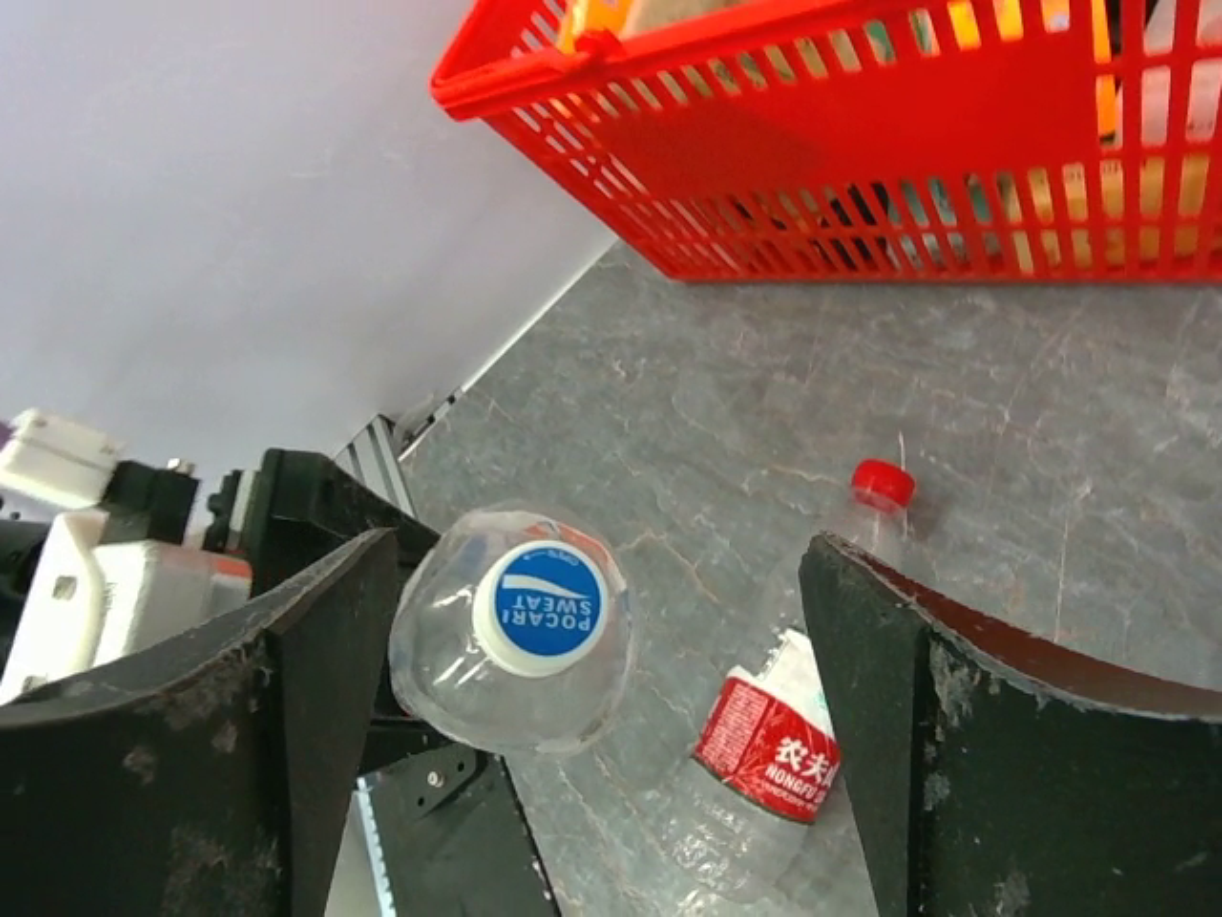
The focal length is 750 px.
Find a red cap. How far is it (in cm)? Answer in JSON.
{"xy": [875, 478], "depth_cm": 39.2}
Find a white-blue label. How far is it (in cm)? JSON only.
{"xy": [548, 597], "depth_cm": 17.3}
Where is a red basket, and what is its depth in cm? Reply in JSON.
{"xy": [778, 138], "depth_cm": 38.6}
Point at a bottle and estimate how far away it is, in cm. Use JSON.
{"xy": [510, 654], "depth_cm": 17.0}
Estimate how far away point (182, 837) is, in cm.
7.4
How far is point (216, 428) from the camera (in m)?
0.723
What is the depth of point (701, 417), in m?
0.534
